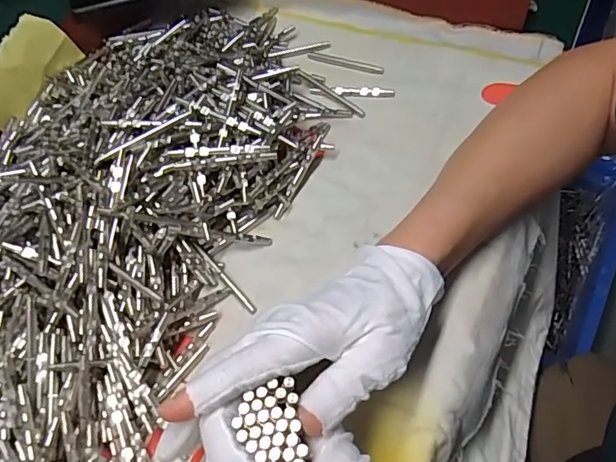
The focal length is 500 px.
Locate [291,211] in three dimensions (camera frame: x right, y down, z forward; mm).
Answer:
(-12, -14, 358)

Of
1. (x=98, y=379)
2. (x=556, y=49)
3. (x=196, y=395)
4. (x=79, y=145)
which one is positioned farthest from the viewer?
(x=556, y=49)

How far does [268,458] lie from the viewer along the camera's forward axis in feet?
0.70

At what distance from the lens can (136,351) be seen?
0.30 m

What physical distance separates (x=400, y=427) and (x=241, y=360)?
10.6cm

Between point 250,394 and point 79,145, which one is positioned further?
point 79,145

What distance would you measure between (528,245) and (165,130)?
0.852 ft

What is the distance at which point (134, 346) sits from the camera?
0.980 feet

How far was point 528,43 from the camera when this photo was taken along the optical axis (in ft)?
1.35

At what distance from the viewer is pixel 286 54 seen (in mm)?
439

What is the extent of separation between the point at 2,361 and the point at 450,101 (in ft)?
1.14

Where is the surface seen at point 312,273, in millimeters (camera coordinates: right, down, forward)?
(3, 28, 330)

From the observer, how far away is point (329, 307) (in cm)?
24.5

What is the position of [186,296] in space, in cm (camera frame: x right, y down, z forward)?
(-7.8, 4.1, 32.1)

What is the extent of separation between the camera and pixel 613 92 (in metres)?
0.30

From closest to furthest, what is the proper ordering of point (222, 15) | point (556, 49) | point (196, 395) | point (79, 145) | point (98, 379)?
point (196, 395) < point (98, 379) < point (79, 145) < point (556, 49) < point (222, 15)

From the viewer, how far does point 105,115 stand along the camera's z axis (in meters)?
0.36

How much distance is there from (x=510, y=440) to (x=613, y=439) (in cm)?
6.4

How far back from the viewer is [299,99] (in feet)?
1.31

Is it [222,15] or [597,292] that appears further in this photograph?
[597,292]

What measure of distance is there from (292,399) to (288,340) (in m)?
0.03

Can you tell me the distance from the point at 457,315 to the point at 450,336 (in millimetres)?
14
